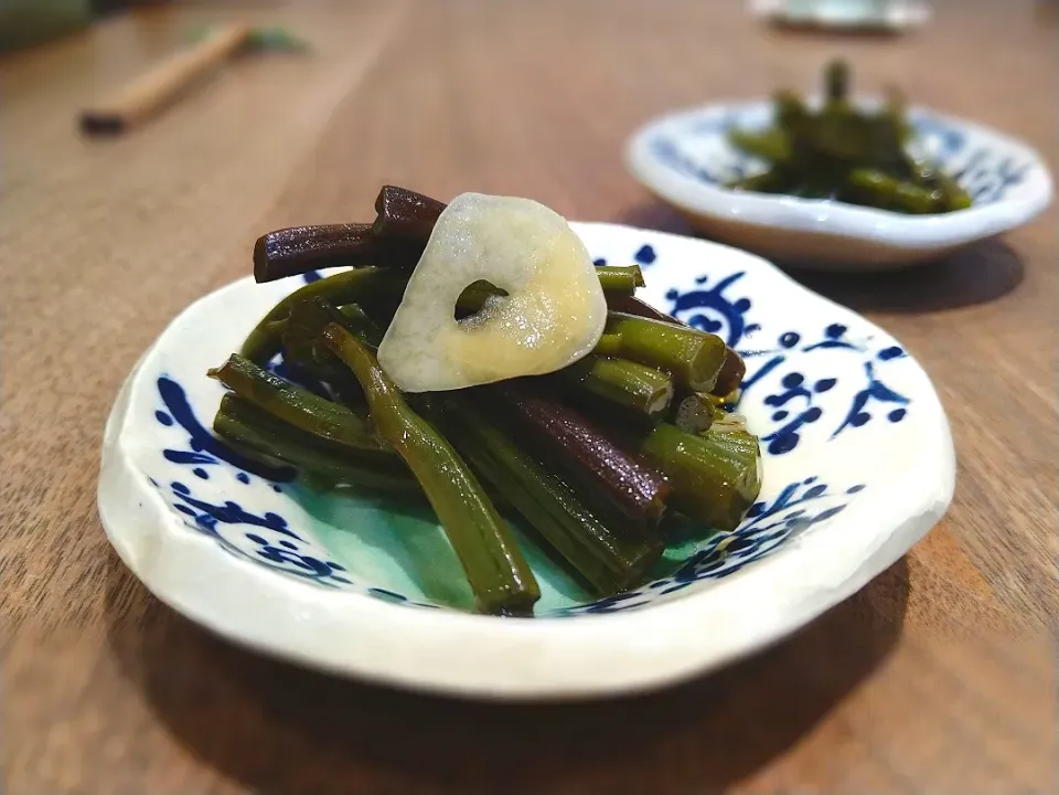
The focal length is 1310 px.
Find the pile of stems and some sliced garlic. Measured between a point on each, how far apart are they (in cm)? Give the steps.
Pile of stems: at (504, 430), depth ≈ 17.5 cm
Sliced garlic: at (509, 321), depth ≈ 16.9 cm
Gap across the image ≈ 1.4 cm
Depth gap = 17.5 - 16.9 = 0.6 cm
Total distance = √(gap across the image² + depth gap²) = √(1.4² + 0.6²) = 1.5 cm
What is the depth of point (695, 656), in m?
0.14
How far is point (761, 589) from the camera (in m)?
0.14
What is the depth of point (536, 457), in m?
0.17
